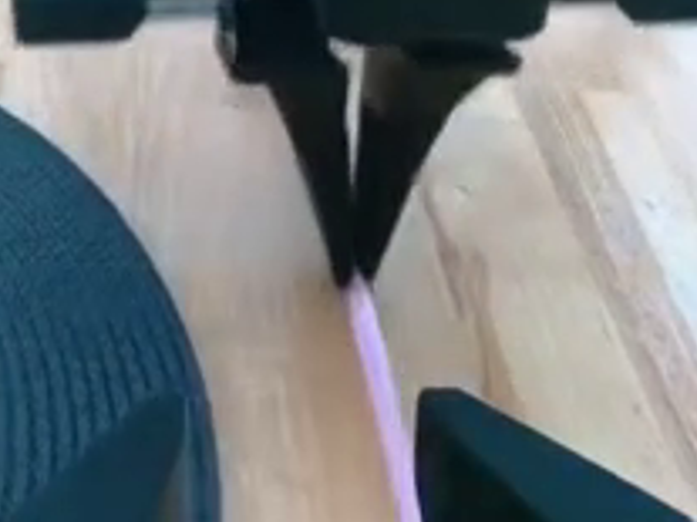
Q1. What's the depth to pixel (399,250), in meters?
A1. 0.341 meters.

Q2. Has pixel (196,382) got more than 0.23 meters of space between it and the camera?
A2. Yes.

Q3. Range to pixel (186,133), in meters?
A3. 0.365 meters.

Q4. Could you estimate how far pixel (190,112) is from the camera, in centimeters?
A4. 37.3 centimeters.

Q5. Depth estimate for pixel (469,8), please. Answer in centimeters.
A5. 23.2 centimeters.

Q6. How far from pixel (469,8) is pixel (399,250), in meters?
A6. 0.120 meters.

